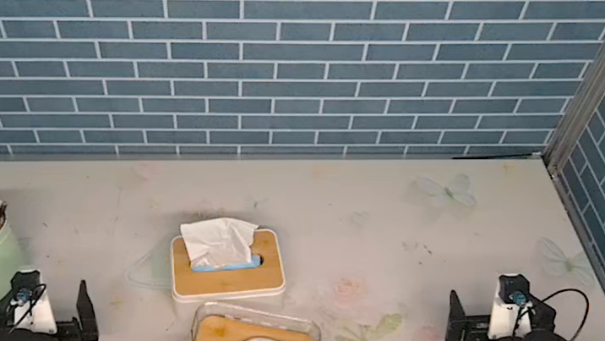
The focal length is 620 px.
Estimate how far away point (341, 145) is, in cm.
125.8
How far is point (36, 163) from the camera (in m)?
1.238
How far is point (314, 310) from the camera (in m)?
1.020
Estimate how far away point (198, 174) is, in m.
1.214
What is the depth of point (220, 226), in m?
0.957
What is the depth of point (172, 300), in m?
0.969
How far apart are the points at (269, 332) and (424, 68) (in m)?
0.559
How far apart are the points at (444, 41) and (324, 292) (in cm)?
47.7
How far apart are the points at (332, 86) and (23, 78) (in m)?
0.560
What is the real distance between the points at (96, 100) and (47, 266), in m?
0.320
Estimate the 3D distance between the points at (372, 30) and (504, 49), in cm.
24.4
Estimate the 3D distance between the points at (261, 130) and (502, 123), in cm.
46.9
